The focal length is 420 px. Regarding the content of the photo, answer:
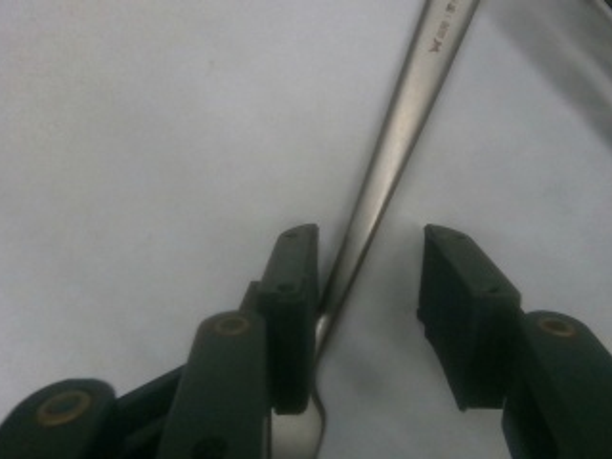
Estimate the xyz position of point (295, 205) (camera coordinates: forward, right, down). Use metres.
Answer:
(0.115, -0.003, -0.007)

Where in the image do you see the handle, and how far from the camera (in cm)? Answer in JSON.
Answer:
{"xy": [408, 115], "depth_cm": 10.9}

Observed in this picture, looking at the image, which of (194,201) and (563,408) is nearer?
(563,408)

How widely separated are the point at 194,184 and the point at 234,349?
65 millimetres

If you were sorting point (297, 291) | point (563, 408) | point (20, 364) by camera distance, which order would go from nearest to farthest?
point (563, 408)
point (297, 291)
point (20, 364)

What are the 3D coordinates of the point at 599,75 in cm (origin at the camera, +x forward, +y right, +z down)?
(10.4, 7.8, -4.1)

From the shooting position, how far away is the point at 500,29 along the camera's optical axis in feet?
0.349

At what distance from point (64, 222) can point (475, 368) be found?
11.4cm

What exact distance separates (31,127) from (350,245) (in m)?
0.096

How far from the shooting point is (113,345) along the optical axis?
12.3cm

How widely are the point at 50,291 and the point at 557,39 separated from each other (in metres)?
0.157

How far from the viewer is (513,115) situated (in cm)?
10.7

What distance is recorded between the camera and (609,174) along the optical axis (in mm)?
105

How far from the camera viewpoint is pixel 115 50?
118 mm

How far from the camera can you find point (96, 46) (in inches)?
4.67

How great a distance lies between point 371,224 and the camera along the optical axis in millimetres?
112

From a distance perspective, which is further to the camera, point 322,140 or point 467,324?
point 322,140

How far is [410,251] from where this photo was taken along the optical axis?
11.2cm
